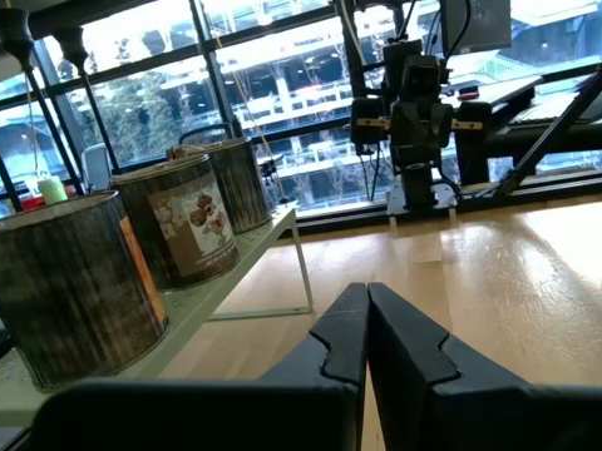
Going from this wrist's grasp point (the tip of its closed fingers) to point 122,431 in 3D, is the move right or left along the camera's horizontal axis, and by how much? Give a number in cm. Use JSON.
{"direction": "left", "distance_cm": 3.3}

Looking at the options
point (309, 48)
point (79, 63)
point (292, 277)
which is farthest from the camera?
point (309, 48)

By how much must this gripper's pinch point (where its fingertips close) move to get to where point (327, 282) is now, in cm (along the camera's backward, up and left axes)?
(-47.5, -6.2, -2.2)

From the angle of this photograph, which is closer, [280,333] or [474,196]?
[280,333]

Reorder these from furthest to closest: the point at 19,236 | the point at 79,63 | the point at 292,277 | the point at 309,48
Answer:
1. the point at 309,48
2. the point at 292,277
3. the point at 79,63
4. the point at 19,236

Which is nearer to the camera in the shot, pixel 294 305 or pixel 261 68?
pixel 294 305

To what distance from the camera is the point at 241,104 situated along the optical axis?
330.6cm

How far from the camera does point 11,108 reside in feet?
11.582

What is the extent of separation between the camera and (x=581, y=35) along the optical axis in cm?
267.1

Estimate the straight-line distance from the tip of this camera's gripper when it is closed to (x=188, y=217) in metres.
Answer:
0.219

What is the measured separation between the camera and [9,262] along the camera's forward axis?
196 millimetres

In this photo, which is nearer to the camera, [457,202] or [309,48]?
[457,202]

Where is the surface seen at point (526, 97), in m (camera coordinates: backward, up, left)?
(-1.206, 0.396, -0.694)

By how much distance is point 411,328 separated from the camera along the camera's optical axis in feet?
0.245

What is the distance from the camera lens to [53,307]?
0.667 ft

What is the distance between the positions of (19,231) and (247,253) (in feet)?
0.614

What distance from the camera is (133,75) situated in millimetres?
3370

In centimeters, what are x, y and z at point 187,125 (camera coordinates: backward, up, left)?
(-342.4, 82.4, 93.4)

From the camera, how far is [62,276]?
202 mm

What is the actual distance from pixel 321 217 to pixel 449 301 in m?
0.426

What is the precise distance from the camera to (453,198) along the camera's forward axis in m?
0.730

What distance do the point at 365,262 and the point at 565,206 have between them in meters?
0.350

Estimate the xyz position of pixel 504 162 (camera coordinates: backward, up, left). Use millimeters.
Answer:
(-1032, 166, -535)

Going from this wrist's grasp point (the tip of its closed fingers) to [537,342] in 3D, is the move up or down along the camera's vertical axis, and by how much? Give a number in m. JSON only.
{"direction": "down", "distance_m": 0.087}

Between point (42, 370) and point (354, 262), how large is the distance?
46.9cm

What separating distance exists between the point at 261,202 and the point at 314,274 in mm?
217
